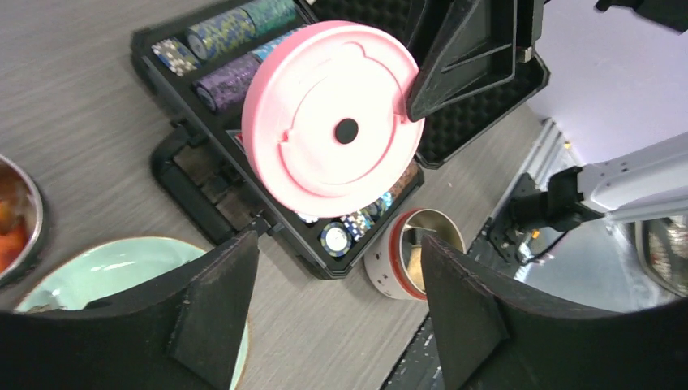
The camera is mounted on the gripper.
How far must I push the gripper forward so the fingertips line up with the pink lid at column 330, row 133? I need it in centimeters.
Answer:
8.9cm
